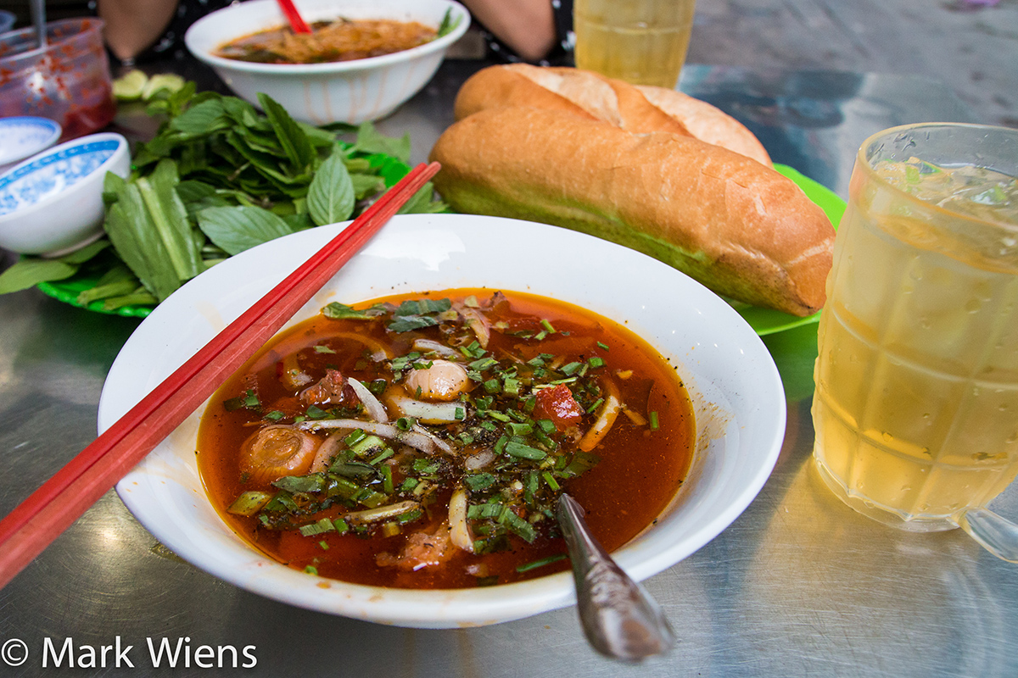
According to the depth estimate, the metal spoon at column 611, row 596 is 186 mm from the camera.
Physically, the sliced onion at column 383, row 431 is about 52 mm in length.
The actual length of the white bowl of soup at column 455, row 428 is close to 223 mm.
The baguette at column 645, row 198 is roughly 66 mm across.
